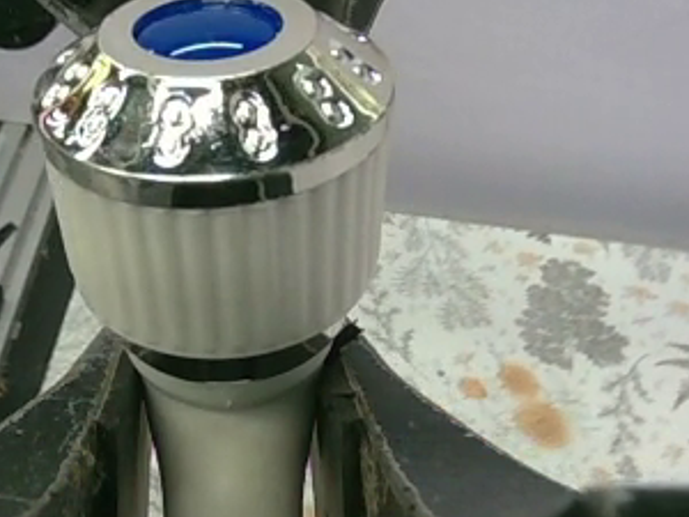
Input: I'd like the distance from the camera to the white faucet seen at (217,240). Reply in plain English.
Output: About 0.084 m.
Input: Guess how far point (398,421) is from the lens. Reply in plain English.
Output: Somewhere near 0.096 m.
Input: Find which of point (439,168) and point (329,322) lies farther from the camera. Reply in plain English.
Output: Probably point (439,168).
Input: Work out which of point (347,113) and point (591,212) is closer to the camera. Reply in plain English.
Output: Should be point (347,113).
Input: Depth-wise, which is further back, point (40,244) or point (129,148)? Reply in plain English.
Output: My answer is point (40,244).
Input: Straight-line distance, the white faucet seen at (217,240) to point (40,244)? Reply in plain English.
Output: It comes to 0.672 m.
